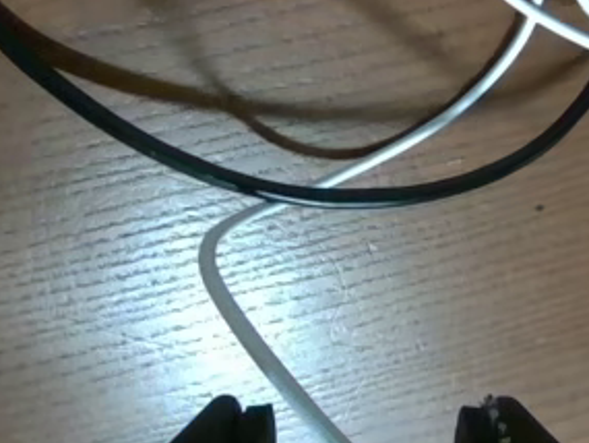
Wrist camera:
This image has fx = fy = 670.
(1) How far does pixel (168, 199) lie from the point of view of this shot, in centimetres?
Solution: 17.0 centimetres
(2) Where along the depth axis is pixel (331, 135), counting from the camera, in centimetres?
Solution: 17.1 centimetres
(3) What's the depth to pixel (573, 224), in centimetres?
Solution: 19.9 centimetres
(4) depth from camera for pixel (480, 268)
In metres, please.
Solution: 0.199 metres
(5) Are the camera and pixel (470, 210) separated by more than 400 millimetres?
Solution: nope
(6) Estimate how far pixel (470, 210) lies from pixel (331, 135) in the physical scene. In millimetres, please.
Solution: 49 millimetres
